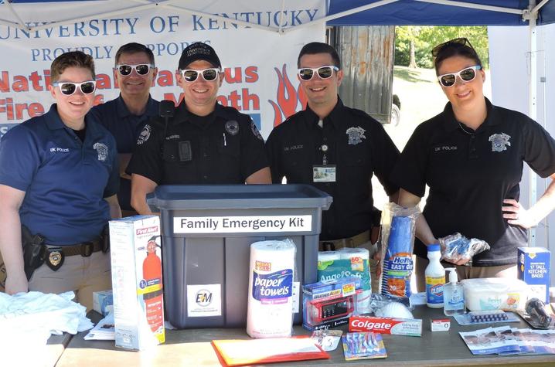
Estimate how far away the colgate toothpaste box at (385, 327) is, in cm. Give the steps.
Edge pixels: (348, 323), (421, 328)
Physical span ≈ 23.0 cm
Span in pixels = sqrt((421 - 348)^2 + (328 - 323)^2) = 73 px
Focal length ≈ 630 px
Distance = focal length * physical span / span in pixels = 630 * 23.0 / 73 = 198.5 cm
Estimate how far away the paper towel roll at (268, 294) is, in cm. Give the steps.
Edge pixels: (273, 239), (268, 338)
Physical span ≈ 29.2 cm
Span in pixels = sqrt((273 - 268)^2 + (338 - 239)^2) = 99 px
Distance = focal length * physical span / span in pixels = 630 * 29.2 / 99 = 185.8 cm
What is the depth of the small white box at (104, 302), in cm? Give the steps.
Edge pixels: (102, 290), (102, 315)
Physical span ≈ 8.7 cm
Span in pixels = 315 - 290 = 25 px
Distance = focal length * physical span / span in pixels = 630 * 8.7 / 25 = 219.2 cm
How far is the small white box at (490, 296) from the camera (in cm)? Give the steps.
Edge pixels: (463, 293), (528, 293)
Physical span ≈ 21.9 cm
Span in pixels = 528 - 463 = 65 px
Distance = focal length * physical span / span in pixels = 630 * 21.9 / 65 = 212.3 cm
